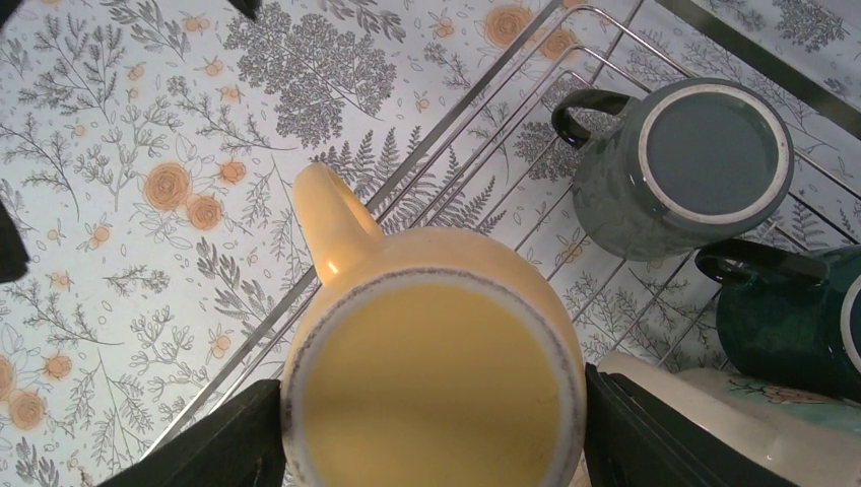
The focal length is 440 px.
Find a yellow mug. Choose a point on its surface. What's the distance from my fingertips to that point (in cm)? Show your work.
Where the fingertips would meet: at (441, 402), depth ~ 9.5 cm
Yellow mug: at (435, 385), depth ~ 8.1 cm
Forward = object depth - fingertip depth = 8.1 - 9.5 = -1.4 cm
Right of the fingertips ~ -0.1 cm
Down from the fingertips ~ -0.8 cm
Distance = sqrt(forward**2 + right**2 + down**2) = sqrt((-1.4)**2 + (-0.1)**2 + (-0.8)**2) = 1.6 cm
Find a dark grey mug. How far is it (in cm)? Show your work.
Pixel: (682, 178)
Opposite edges: (662, 87), (694, 248)
Apparent size = sqrt((694 - 662)**2 + (248 - 87)**2) = 164 px
Actual size ~ 8.3 cm
Distance = focal length * actual size / apparent size = 440 * 8.3 / 164 = 22.3 cm
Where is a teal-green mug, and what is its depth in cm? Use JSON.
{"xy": [787, 303], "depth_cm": 22.5}
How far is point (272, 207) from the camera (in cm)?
34.3
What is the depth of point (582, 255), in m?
0.321
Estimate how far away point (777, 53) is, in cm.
33.1
